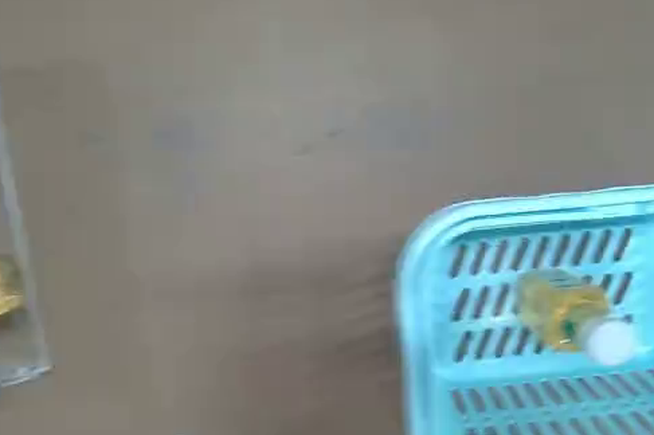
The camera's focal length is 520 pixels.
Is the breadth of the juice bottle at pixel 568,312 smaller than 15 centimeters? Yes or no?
Yes
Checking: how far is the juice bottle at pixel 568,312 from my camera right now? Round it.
~44 centimeters
